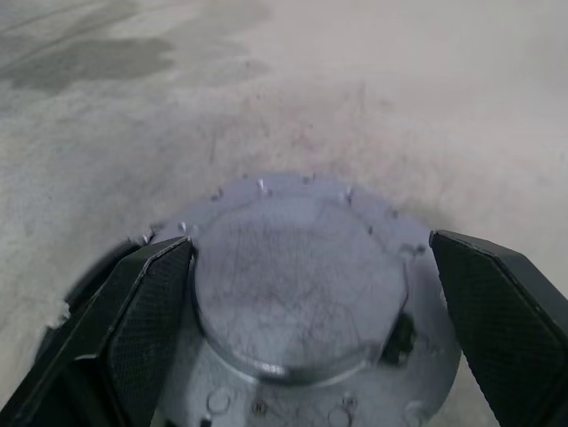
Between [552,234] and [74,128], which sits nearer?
[552,234]

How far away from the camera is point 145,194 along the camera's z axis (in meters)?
0.16

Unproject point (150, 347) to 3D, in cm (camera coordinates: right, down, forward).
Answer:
(-2.7, 2.7, 7.0)

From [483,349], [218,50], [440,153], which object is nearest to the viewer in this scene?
[483,349]

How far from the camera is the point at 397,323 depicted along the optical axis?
0.09m

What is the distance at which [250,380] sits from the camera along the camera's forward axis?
78mm

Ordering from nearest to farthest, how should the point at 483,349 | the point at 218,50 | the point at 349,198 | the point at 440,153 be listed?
the point at 483,349
the point at 349,198
the point at 440,153
the point at 218,50

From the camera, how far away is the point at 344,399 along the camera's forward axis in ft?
0.24

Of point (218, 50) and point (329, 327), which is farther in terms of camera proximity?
point (218, 50)

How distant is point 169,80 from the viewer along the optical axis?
22.2cm

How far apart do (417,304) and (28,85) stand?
0.28 m

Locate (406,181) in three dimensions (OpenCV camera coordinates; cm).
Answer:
(5.3, -1.4, 15.2)

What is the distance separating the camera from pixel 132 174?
0.17m

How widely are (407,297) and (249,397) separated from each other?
4.5cm

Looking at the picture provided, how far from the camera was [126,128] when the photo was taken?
0.646ft

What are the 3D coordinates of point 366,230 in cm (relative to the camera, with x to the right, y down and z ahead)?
(2.4, 0.5, 10.1)

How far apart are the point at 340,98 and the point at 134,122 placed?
11.7cm

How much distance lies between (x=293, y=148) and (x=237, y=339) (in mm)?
111

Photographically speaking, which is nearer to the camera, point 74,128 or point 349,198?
point 349,198

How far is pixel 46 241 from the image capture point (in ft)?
0.50

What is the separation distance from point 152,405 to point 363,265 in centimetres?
5.8

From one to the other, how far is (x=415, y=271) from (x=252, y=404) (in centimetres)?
5.4

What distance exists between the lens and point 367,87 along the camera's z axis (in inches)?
7.66
